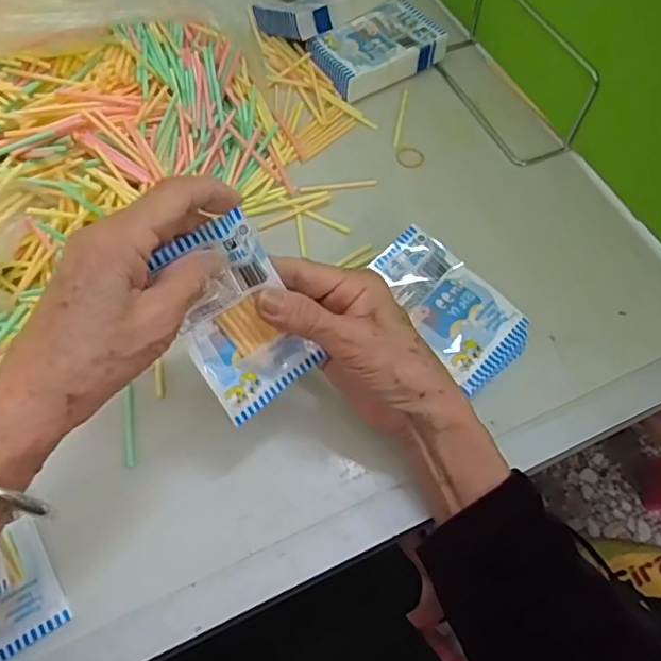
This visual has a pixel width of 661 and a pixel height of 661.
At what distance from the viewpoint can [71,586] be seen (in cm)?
34.2

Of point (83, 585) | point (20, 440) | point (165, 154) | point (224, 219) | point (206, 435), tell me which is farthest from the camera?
point (165, 154)

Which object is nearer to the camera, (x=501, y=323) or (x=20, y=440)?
(x=20, y=440)

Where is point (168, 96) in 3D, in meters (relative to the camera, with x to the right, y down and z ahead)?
(-0.129, -0.186, 0.468)

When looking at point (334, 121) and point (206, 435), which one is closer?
point (206, 435)

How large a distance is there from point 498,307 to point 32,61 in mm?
384

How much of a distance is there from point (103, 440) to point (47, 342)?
6.21 inches

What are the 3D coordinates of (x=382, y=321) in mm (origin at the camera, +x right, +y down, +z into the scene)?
(28, -5, 330)

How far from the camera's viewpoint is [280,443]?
15.14 inches

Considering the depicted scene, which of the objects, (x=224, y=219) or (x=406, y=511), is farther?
(x=406, y=511)

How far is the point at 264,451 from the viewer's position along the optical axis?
0.383 meters

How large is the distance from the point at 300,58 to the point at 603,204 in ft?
0.920

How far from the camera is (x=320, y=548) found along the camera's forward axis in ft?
1.187

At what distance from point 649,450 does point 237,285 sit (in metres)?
0.813

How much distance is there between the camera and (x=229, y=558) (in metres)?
0.359

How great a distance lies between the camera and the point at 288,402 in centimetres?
39.4

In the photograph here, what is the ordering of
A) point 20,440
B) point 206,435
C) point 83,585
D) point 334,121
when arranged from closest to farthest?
point 20,440 → point 83,585 → point 206,435 → point 334,121

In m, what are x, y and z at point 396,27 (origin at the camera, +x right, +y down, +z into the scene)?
(0.059, -0.269, 0.524)

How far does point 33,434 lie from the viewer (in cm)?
23.1

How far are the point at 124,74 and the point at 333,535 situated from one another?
0.363 meters

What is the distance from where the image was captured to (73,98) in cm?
43.9

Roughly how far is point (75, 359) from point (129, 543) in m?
0.165

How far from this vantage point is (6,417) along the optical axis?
228mm
